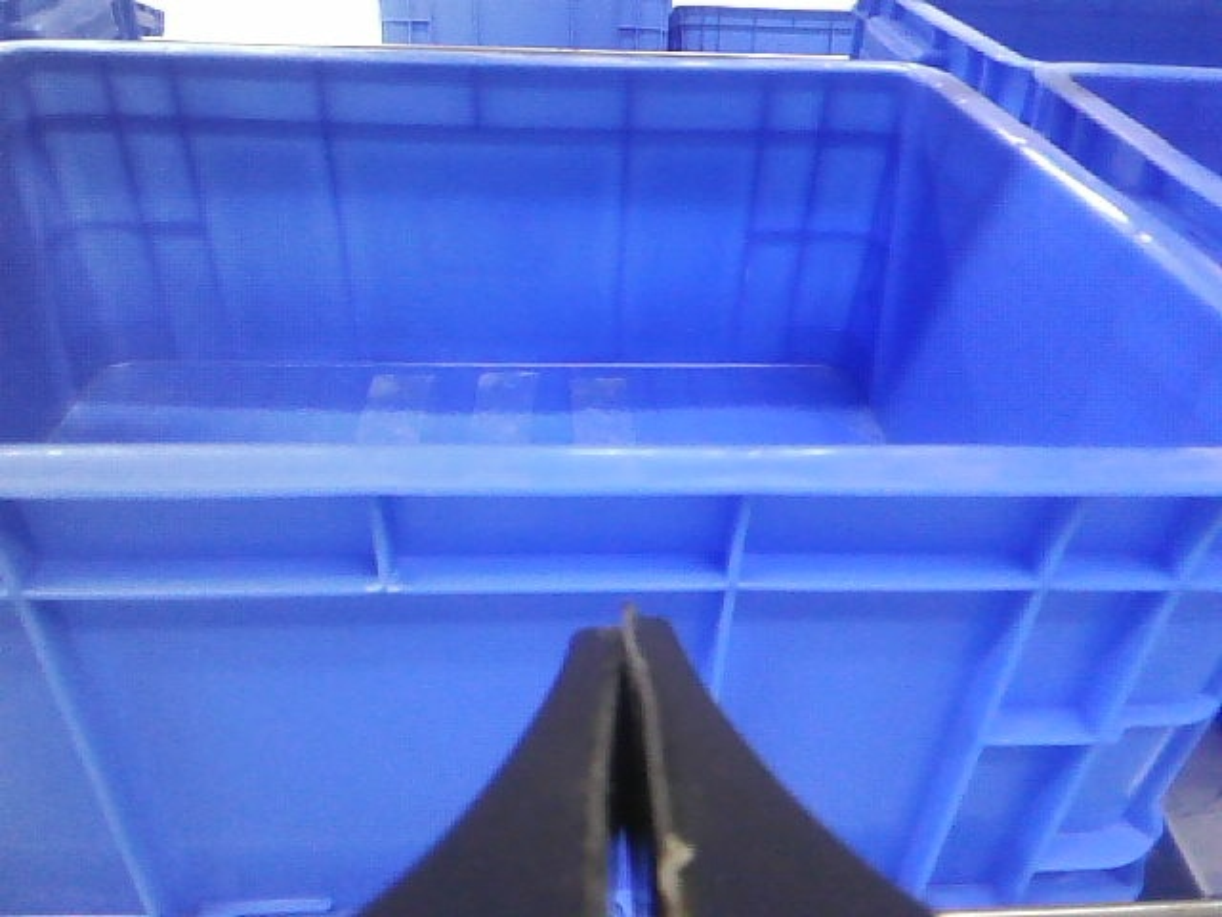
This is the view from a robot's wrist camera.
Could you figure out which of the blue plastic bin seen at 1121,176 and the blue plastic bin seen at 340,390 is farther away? the blue plastic bin seen at 340,390
